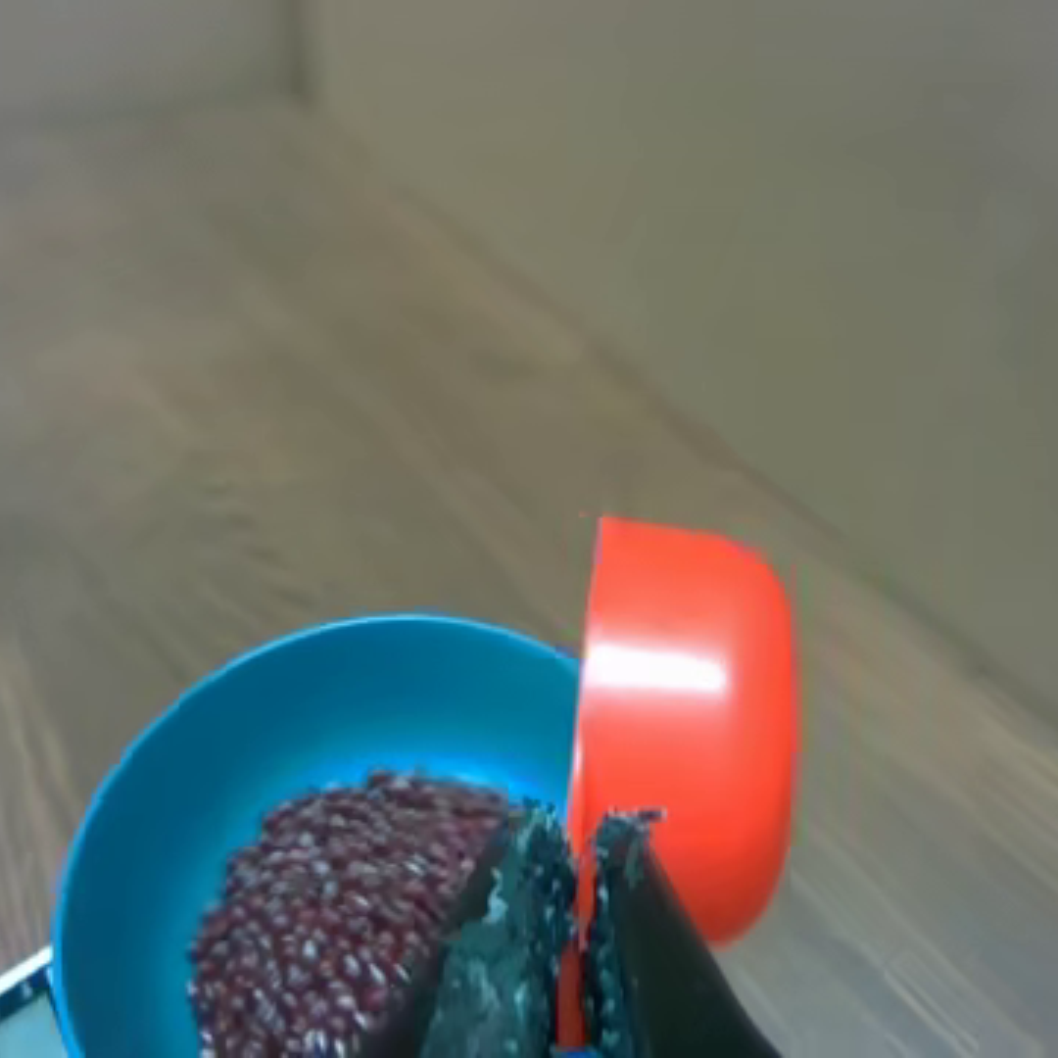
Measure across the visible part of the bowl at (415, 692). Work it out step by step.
Actual size ≈ 15.8 cm
Opposite edges: (53, 964), (534, 642)
Apparent size = √((534 − 53)² + (964 − 642)²) = 579 px
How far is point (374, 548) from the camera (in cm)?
49.0
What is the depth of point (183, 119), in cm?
86.3
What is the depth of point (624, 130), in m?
0.538
